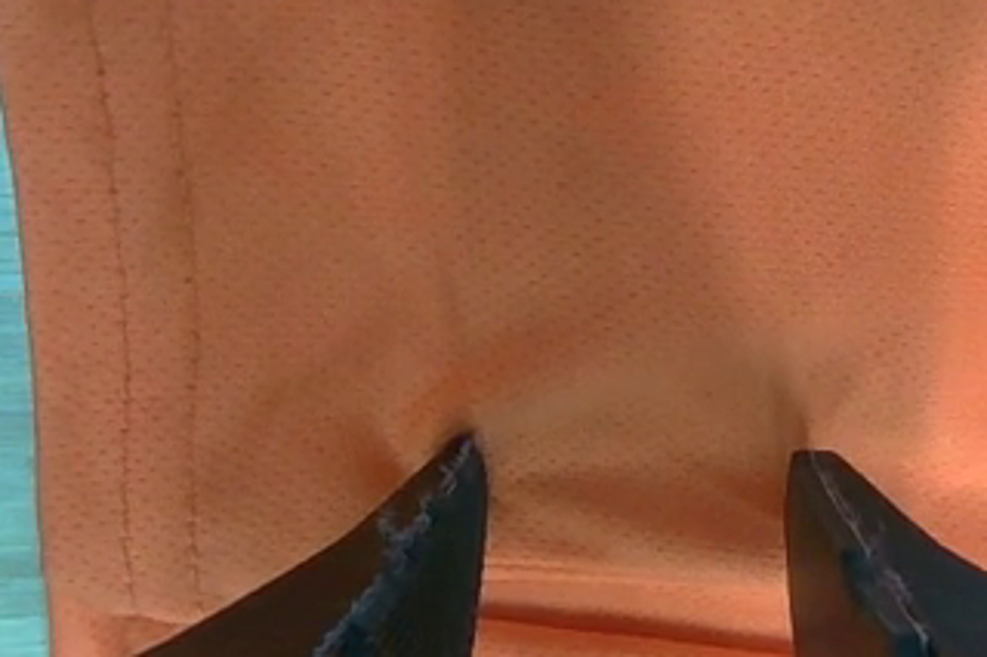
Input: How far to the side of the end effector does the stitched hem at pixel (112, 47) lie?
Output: Left 53 millimetres.
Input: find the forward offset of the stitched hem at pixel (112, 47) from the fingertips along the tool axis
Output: Approximately 19 millimetres.
